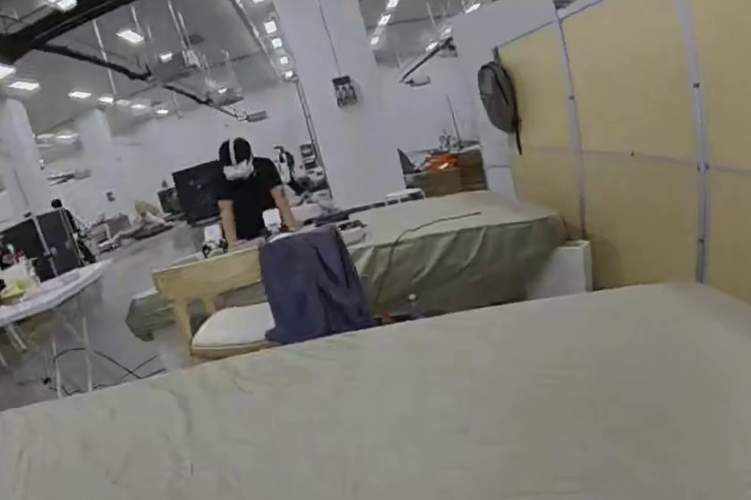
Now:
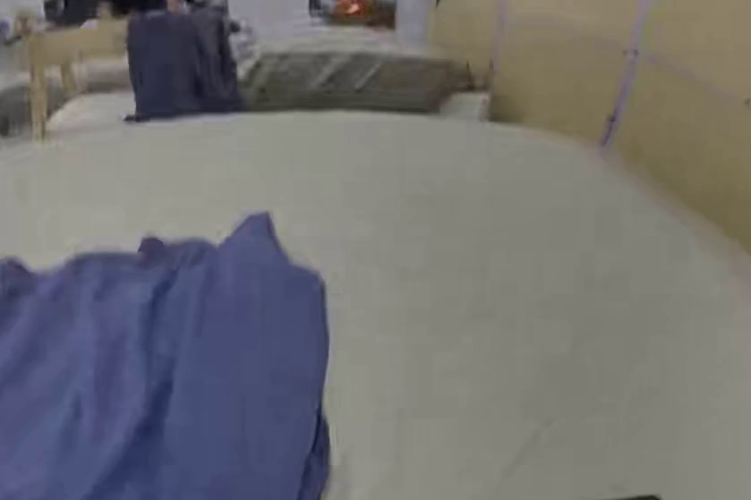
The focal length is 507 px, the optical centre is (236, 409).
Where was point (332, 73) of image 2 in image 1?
[443, 251]
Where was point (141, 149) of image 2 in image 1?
[292, 376]
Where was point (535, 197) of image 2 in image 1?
[646, 373]
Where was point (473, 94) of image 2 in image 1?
[572, 244]
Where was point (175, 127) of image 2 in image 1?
[317, 347]
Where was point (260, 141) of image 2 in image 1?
[395, 359]
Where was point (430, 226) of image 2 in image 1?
[557, 435]
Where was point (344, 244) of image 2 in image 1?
[484, 469]
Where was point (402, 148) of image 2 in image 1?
[521, 346]
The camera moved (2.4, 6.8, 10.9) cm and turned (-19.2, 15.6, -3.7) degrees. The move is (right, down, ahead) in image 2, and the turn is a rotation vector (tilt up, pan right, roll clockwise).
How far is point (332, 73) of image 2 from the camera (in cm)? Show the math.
Match in image 1: (443, 251)
Lens distortion: too large to triangulate
Estimated depth ~ 168.0 cm
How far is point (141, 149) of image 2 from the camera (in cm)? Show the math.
Match in image 1: (292, 376)
Lens distortion: too large to triangulate
Estimated depth ~ 84.3 cm
